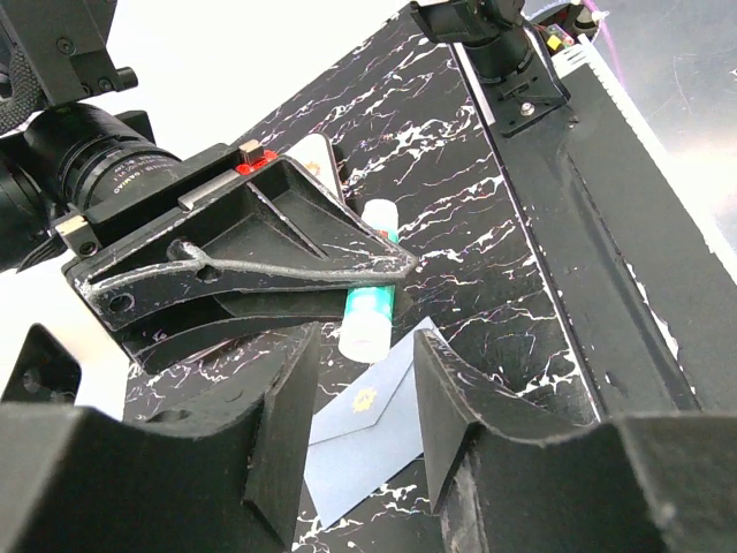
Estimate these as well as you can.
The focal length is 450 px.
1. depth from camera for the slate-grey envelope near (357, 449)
46.7 cm.
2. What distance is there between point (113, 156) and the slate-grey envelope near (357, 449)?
36.7 cm.
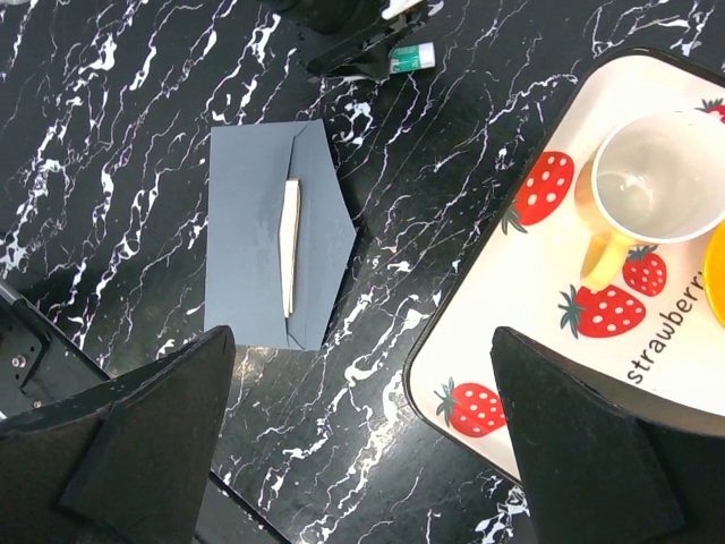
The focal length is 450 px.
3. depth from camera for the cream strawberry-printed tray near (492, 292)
38.3 cm.
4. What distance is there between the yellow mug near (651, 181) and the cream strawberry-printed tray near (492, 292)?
14.8 cm.
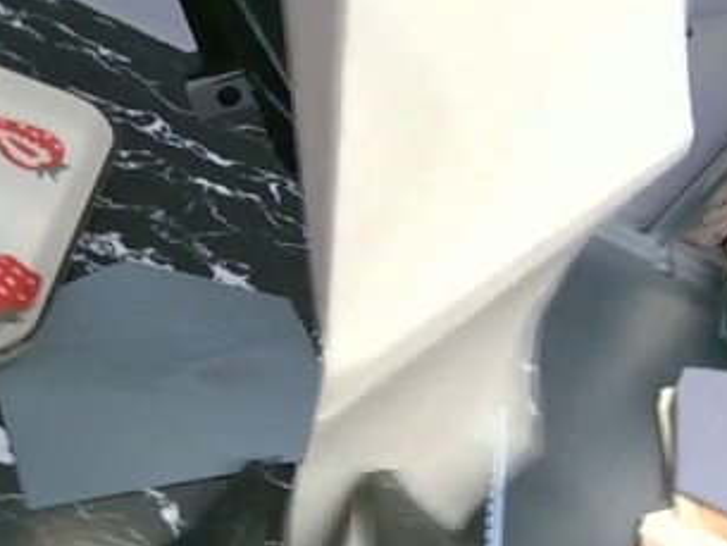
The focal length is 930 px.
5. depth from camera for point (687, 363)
84.2 cm.
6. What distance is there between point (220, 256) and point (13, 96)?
19.4 cm.
